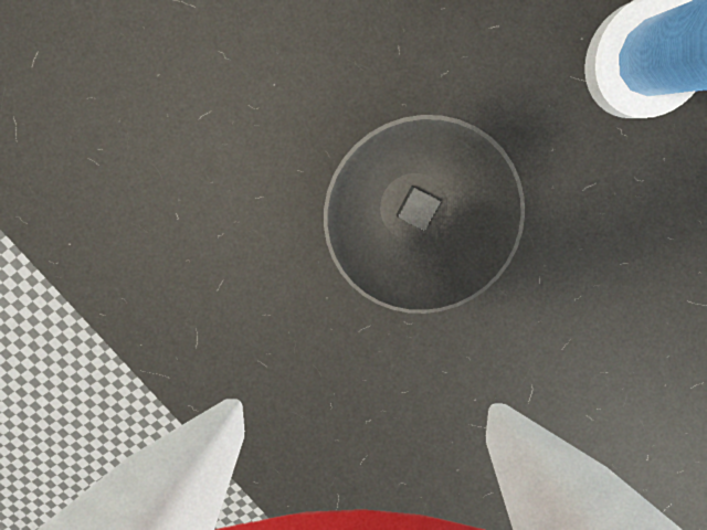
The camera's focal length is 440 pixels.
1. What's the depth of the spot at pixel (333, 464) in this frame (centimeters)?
47.7
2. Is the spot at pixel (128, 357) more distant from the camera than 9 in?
yes
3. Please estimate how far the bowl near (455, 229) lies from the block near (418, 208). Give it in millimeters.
44
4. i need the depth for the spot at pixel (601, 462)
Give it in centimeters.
47.2
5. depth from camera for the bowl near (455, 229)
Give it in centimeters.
39.6
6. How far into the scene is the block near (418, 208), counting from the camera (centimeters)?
37.6
